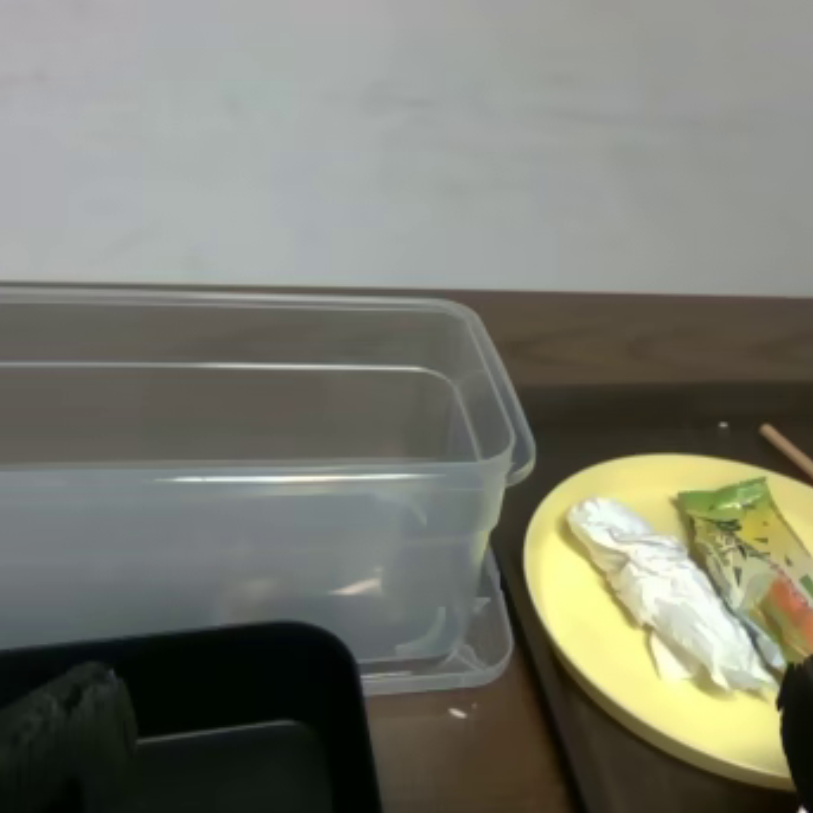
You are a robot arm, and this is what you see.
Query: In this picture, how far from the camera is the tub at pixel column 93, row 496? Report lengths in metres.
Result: That's 0.219 m.
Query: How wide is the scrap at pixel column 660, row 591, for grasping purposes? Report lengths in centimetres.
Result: About 3.4 cm across.
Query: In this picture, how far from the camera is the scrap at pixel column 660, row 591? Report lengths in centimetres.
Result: 30.7 cm from the camera.
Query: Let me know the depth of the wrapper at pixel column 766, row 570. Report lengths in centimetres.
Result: Close to 33.3 cm.
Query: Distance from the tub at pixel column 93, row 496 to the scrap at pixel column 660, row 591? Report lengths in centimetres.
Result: Around 21.0 cm, point to point.
